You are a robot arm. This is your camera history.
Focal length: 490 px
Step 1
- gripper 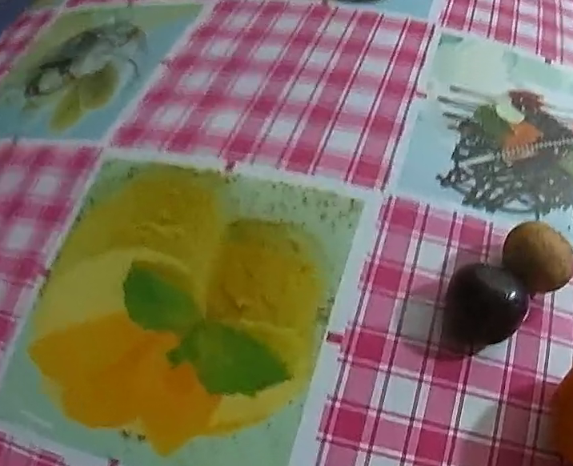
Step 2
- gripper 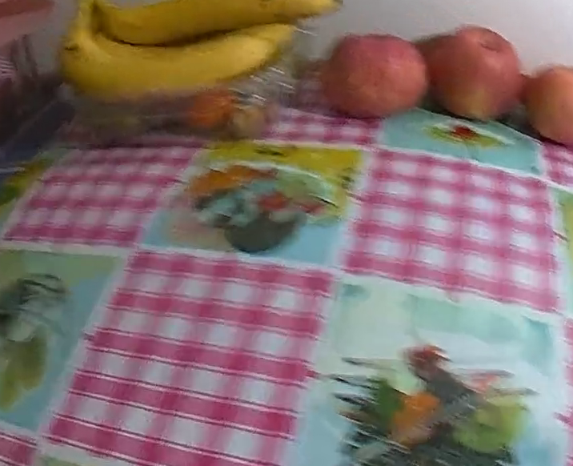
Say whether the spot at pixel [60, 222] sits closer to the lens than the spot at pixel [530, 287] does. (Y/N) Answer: N.
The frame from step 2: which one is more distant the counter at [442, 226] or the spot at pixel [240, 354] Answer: The counter at [442, 226].
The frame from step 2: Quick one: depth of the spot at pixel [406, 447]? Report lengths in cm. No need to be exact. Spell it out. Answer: Nineteen centimetres.
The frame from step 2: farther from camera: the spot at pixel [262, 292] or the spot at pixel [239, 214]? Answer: The spot at pixel [239, 214].
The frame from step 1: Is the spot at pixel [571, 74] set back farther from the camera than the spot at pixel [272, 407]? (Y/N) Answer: Y.
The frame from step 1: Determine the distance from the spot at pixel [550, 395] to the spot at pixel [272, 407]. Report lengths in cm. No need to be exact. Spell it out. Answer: Nine centimetres.
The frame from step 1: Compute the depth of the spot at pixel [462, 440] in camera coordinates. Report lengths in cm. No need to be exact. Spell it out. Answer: Thirteen centimetres.
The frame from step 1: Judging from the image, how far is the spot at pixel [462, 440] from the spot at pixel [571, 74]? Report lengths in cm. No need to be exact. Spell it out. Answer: Twenty centimetres.
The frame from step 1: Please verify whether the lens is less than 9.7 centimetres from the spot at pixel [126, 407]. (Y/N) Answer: N.
